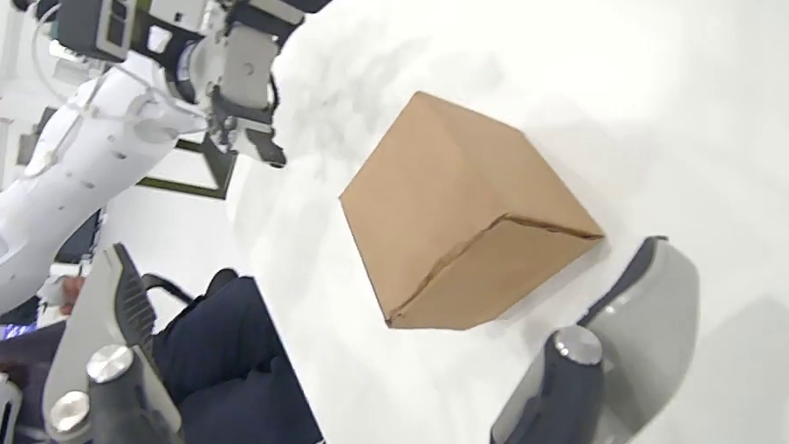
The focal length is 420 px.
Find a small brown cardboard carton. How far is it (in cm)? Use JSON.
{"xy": [459, 215], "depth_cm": 17.2}
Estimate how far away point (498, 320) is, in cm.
24.2
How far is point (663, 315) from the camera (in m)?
0.073
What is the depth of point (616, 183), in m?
0.195
